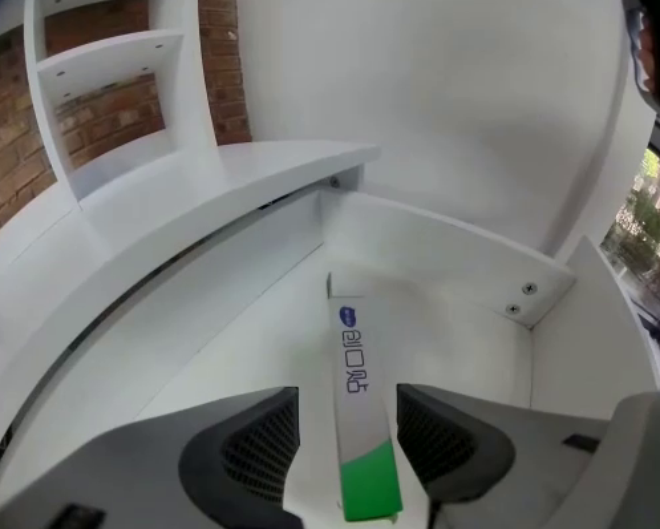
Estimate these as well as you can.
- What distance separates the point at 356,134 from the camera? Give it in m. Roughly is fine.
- I'd estimate 0.52 m.
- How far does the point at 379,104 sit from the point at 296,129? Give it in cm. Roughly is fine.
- I'd say 29 cm.
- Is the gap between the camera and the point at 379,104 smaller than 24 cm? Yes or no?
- no
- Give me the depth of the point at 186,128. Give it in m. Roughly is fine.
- I'd say 0.38 m.
